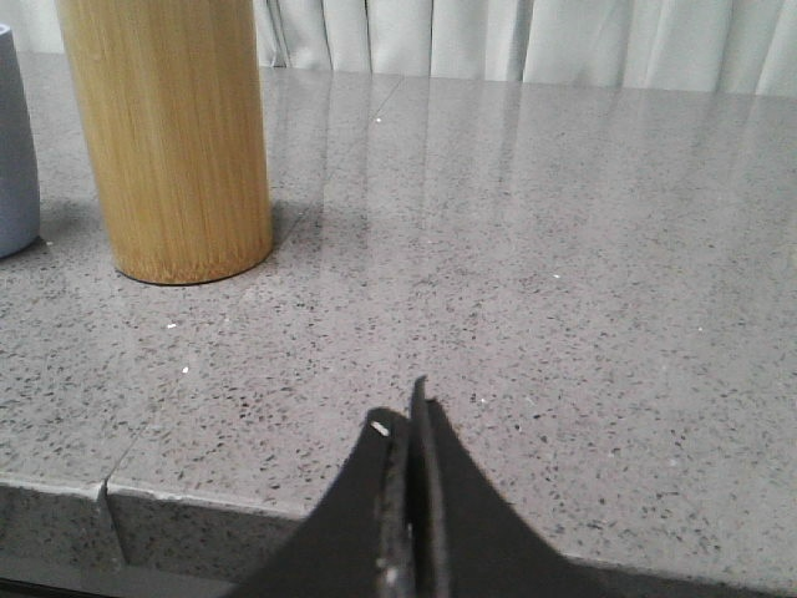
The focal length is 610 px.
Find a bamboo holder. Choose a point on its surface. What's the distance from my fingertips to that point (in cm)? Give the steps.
Where the fingertips would meet: pixel (410, 453), depth ≈ 11.7 cm
Bamboo holder: pixel (165, 69), depth ≈ 24.8 cm
Ahead = object depth − fingertip depth = 24.8 − 11.7 = 13.1 cm
Right of the fingertips ≈ -9.5 cm
Down from the fingertips ≈ -11.8 cm
Total distance = √(ahead² + right² + down²) = √(13.1² + (-9.5)² + (-11.8)²) = 20.0 cm
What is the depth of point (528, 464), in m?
0.20
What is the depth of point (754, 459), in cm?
20.6
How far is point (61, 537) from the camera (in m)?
0.20
